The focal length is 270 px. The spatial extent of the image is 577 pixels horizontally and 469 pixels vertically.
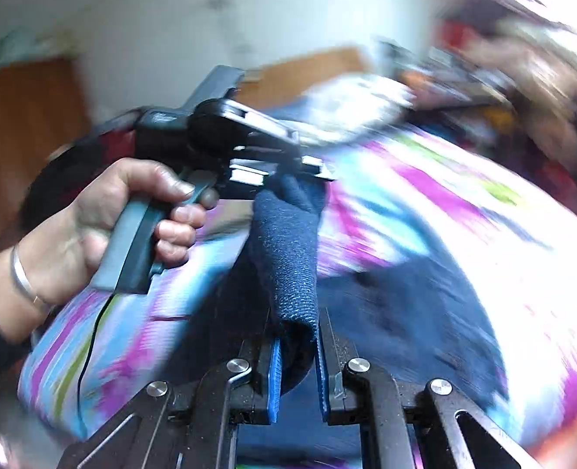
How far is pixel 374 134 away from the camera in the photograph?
0.990 metres

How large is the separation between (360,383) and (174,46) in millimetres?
2288

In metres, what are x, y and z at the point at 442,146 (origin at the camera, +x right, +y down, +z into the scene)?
(0.428, -0.251, 0.629)

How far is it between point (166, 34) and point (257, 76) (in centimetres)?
86.4

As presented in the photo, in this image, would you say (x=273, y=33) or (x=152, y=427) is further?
(x=273, y=33)

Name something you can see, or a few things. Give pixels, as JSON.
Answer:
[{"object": "dark navy knit pants", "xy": [296, 261]}]

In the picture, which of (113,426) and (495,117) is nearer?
(113,426)

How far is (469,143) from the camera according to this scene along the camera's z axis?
1093 millimetres

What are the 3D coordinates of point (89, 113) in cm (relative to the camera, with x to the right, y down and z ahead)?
(-181.1, -110.8, 172.5)

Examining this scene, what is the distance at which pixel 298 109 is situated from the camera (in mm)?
1438

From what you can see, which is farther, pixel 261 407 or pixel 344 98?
pixel 344 98

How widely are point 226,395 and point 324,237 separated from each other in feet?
1.351

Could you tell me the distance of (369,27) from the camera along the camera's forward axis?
1451mm

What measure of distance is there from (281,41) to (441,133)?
1.266 meters

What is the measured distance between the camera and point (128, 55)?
152.4cm

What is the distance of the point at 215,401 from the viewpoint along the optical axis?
6.1 cm

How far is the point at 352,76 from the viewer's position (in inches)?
58.35

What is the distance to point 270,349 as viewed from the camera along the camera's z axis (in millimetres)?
88
